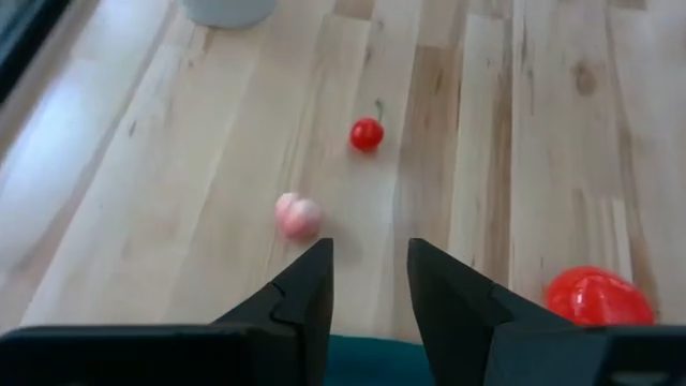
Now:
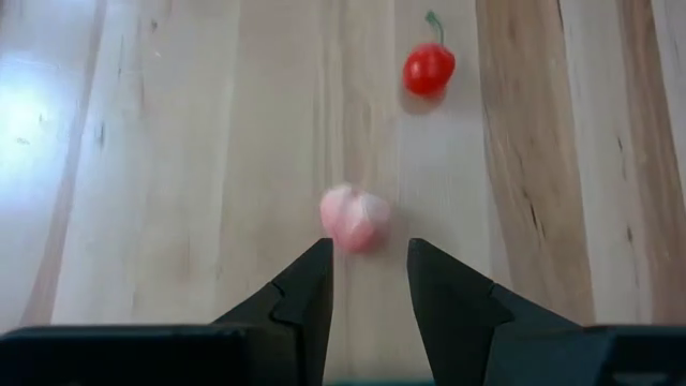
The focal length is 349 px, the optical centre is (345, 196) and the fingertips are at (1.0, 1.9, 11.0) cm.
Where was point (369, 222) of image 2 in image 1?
[304, 217]
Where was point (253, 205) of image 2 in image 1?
[230, 197]
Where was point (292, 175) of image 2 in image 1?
[262, 182]
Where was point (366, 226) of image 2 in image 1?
[301, 219]
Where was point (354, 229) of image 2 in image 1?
[293, 220]
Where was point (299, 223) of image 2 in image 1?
[259, 215]
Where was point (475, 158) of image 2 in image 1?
[386, 195]
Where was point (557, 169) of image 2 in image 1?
[437, 213]
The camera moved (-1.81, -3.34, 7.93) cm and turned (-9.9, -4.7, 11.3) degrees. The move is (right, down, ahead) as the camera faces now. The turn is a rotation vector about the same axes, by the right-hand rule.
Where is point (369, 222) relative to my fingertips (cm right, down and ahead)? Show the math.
In image 1: (304, 217)
Lens distortion: small
With the camera's turn undone = (304, 217) rotated by (9.9, 4.7, -11.3) degrees = (332, 162)
Disparity in y = 162 - 222 = -60 px
Pixels from centre = 162 - 196 = -34 px
Depth = (focal length * move down - pixels from centre * move ahead) / disparity = (349 * (-3.34) - (-34) * 7.93) / (-60) = (-1165.66 - (-269.62)) / (-60) = -896.04 / (-60) = 14.9 cm
Right of the camera = (x - centre x) * depth / focal length = (369 - 345) * 14.9 / 349 = 1.0 cm
Down from the camera = (y - centre y) * depth / focal length = (222 - 196) * 14.9 / 349 = 1.1 cm
From the fingertips = (right, down, depth) - fingertips = (1.0, 1.1, 14.9) - (1.0, 1.9, 11.0) = (0.0, -0.8, 3.9) cm
If I closed now, would that point be between the fingertips? no
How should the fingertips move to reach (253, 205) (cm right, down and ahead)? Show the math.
In image 1: (230, 197)
Lens distortion: small
With the camera's turn undone = (230, 197) rotated by (9.9, 4.7, -11.3) degrees = (256, 157)
Disparity in y = 157 - 205 = -48 px
Pixels from centre = 157 - 196 = -39 px
Depth = (focal length * move down - pixels from centre * move ahead) / disparity = (349 * (-3.34) - (-39) * 7.93) / (-48) = (-1165.66 - (-309.27)) / (-48) = -856.39 / (-48) = 17.8 cm
Right of the camera = (x - centre x) * depth / focal length = (253 - 345) * 17.8 / 349 = -4.7 cm
Down from the camera = (y - centre y) * depth / focal length = (205 - 196) * 17.8 / 349 = 0.5 cm
From the fingertips = (right, down, depth) - fingertips = (-4.7, 0.5, 17.8) - (1.0, 1.9, 11.0) = (-5.7, -1.4, 6.8) cm
If I closed now, would that point be between the fingertips? no
